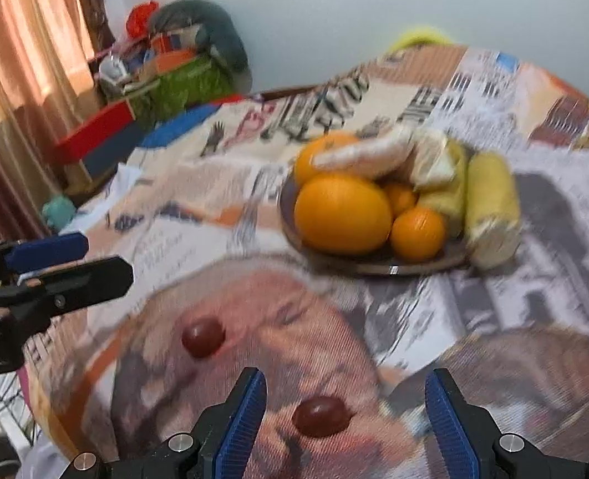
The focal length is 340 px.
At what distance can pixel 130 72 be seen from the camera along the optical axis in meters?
1.531

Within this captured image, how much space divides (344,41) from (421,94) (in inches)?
43.52

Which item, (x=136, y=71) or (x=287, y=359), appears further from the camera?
(x=136, y=71)

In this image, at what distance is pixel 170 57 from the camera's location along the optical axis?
55.20 inches

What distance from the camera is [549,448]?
10.3cm

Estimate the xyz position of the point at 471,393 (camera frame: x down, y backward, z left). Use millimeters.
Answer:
(73, -138, -85)

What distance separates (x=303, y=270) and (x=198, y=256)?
0.091 m

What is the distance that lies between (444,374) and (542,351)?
0.313ft

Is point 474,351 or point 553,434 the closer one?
point 553,434

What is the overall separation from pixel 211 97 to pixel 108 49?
0.787 metres

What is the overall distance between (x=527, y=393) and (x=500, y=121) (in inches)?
14.42

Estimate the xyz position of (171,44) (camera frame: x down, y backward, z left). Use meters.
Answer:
(-0.993, -1.452, 0.641)

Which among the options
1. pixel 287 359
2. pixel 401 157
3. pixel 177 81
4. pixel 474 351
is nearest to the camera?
pixel 474 351

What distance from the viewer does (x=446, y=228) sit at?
0.207m

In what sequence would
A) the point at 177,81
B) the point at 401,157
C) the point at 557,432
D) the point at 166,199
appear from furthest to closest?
the point at 177,81 → the point at 166,199 → the point at 401,157 → the point at 557,432

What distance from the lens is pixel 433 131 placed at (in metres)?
0.238

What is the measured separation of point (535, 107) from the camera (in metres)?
0.401

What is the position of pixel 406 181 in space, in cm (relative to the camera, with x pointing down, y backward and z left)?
(-4.4, -24.0, -8.0)

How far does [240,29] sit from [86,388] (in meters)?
1.776

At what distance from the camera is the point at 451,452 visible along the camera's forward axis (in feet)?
0.237

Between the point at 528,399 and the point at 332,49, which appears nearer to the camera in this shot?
the point at 528,399

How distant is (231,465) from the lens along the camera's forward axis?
7.2 centimetres

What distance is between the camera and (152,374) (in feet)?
0.619
